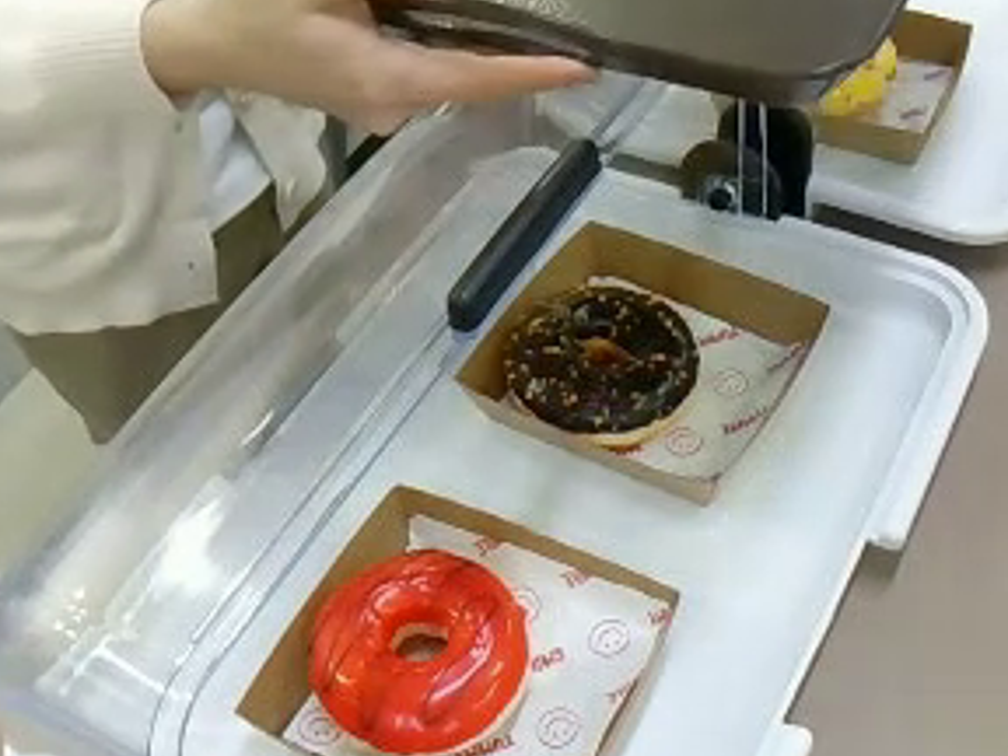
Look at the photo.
In this picture, how far from the camera is the cardboard tray near (x=603, y=250)?
(A) 37 cm
(B) 65 cm
(B)

Tell me if the red donut near (x=393, y=694) would slide into a 16 cm opening without touching the sides.
(A) No
(B) Yes
(B)

